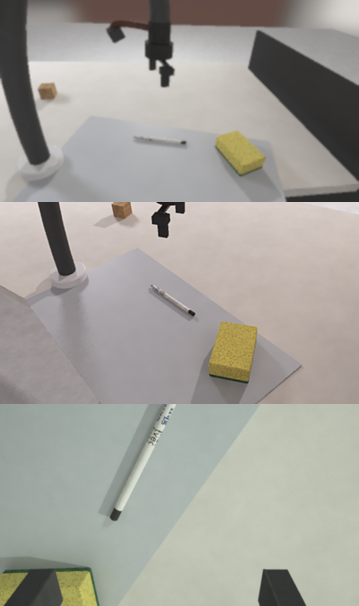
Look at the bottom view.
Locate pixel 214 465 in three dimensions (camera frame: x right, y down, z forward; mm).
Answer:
(35, -40, 279)

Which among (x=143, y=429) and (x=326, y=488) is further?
(x=326, y=488)

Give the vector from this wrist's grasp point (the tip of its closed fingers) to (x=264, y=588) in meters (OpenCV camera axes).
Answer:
(0.043, 0.000, -0.006)

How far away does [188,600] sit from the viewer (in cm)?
35.6

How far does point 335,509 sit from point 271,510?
69 millimetres

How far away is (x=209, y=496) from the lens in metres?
0.296

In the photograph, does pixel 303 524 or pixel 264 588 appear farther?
pixel 303 524

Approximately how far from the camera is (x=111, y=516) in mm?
295

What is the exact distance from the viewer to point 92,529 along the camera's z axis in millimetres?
311

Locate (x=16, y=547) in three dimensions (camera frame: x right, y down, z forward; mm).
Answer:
(-191, 50, 323)

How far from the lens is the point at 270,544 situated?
320mm

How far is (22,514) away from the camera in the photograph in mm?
304

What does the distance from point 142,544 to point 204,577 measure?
0.089 meters

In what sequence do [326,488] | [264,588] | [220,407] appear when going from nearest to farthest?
1. [264,588]
2. [220,407]
3. [326,488]

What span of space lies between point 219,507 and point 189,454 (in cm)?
6.8

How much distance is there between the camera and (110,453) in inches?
10.83

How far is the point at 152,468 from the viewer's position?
0.281 m

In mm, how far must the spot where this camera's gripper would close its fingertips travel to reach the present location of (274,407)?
211

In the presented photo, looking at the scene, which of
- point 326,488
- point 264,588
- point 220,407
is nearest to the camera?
point 264,588

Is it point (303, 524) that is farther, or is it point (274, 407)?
point (303, 524)

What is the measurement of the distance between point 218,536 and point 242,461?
0.298 feet

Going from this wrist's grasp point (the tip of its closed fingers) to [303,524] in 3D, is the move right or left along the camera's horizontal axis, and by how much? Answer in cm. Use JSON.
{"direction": "right", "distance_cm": 14.7}

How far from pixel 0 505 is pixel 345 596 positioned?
0.426 m

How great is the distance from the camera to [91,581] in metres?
0.332

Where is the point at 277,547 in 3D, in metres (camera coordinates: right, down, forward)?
(0.114, 0.050, 0.322)

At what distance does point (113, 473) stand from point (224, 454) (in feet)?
0.376
